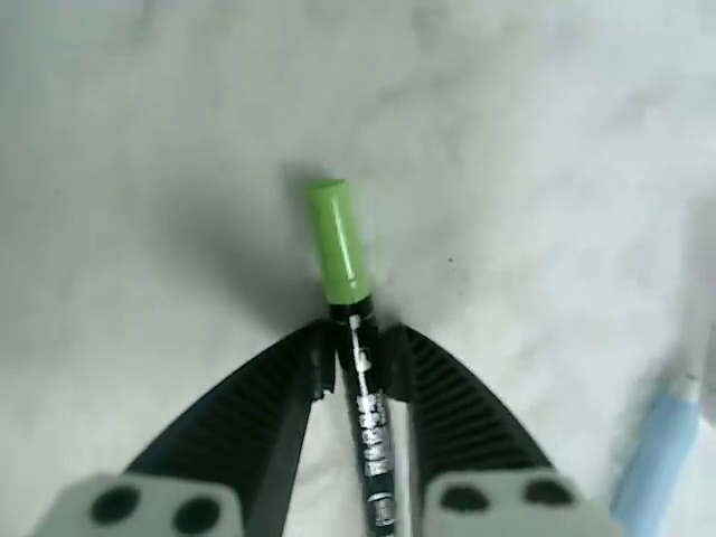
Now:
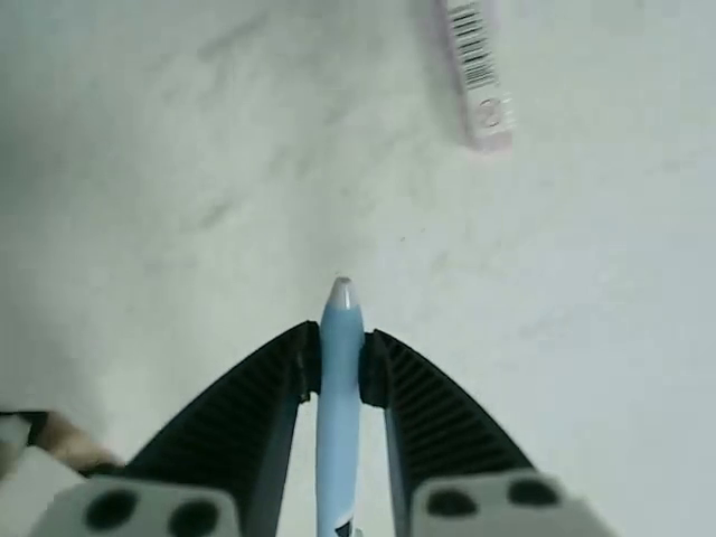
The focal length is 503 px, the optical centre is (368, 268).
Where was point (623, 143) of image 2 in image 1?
out of view
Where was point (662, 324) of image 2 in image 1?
out of view
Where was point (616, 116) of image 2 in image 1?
out of view
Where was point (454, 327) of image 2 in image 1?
out of view
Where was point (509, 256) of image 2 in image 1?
out of view
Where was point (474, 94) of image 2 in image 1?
out of view
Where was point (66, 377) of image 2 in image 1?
out of view
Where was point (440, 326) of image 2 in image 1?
out of view
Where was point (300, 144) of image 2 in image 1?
hidden
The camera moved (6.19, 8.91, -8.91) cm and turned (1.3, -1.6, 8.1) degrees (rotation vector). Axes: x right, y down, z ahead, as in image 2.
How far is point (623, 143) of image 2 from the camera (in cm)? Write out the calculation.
Same point in image 1: out of view, so can't triangulate
Estimated depth ≈ 20.8 cm
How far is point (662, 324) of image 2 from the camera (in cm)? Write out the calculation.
Same point in image 1: out of view, so can't triangulate
Estimated depth ≈ 24.1 cm
